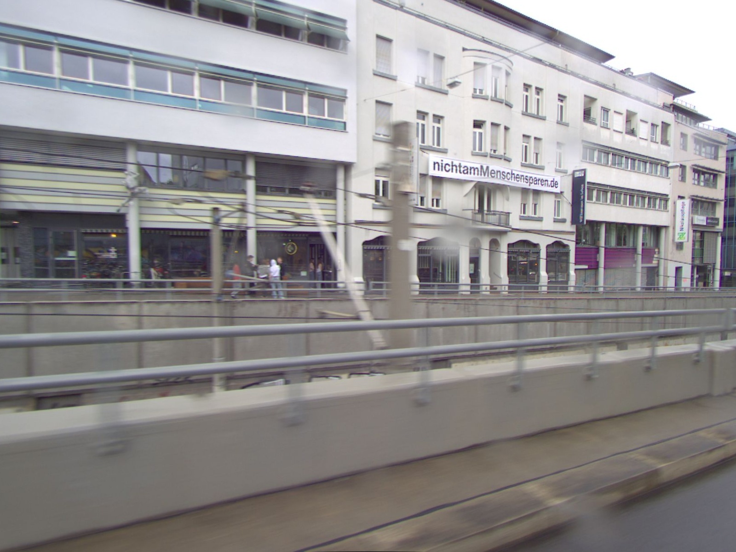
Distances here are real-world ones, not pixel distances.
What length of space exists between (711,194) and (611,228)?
65.4ft

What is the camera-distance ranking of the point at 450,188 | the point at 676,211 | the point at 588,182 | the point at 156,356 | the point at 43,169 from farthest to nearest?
the point at 676,211
the point at 588,182
the point at 450,188
the point at 43,169
the point at 156,356

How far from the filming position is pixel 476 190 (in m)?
32.4

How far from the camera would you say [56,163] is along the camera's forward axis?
18397 millimetres

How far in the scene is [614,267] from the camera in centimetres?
4115

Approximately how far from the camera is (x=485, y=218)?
3005 cm

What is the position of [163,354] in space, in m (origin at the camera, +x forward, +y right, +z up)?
(10.06, -4.54, -1.68)

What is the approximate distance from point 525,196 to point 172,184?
2345 centimetres

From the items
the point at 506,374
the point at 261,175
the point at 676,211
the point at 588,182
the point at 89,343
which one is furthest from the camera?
the point at 676,211

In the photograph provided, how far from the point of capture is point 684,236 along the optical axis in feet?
156

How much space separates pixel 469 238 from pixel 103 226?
21.0 meters

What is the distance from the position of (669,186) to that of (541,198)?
20796 mm

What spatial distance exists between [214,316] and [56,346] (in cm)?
303

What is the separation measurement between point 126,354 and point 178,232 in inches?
509

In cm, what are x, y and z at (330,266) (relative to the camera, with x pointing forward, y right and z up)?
(2425, -200, 49)

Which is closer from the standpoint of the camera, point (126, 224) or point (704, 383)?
point (704, 383)

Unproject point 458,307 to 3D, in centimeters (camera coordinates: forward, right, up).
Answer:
(1435, 288, -94)

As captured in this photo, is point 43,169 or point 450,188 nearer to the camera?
point 43,169

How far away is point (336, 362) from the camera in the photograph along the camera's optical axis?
12.2 m

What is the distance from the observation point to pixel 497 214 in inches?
1198

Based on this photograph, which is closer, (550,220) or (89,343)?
(89,343)

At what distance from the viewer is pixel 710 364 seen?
5440 mm

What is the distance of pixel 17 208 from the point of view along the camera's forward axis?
1859 cm
